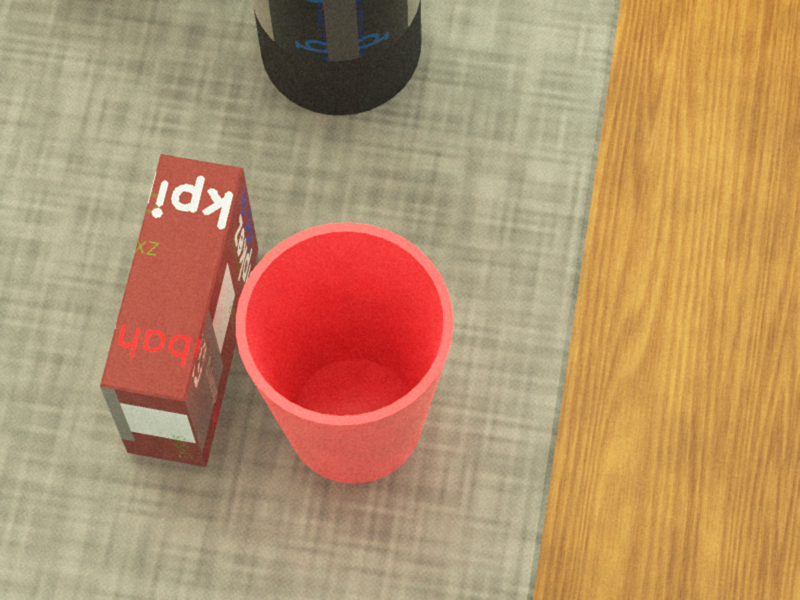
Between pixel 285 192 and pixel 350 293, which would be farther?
pixel 285 192

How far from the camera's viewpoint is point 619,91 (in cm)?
179.2

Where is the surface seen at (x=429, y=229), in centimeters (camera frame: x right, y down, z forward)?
(1.1, -2.5, 79.4)

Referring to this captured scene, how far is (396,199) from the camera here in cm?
79.8

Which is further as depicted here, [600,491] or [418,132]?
[600,491]

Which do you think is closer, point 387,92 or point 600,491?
point 387,92

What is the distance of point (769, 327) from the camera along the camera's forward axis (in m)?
1.71

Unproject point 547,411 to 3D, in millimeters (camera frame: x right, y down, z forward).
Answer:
(51, 39, 767)

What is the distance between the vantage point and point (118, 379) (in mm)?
700

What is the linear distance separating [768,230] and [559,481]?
0.876ft

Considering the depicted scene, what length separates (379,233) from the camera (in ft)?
2.28

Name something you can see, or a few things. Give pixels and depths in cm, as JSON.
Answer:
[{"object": "box", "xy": [181, 311], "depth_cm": 70.9}]

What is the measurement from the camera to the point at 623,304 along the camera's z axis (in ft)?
5.65

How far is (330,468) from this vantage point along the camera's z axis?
2.424 feet

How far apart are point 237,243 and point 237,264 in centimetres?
1.0

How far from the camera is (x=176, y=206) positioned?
72.3 cm

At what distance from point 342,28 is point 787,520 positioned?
989mm

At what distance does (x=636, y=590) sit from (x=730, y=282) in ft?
0.85
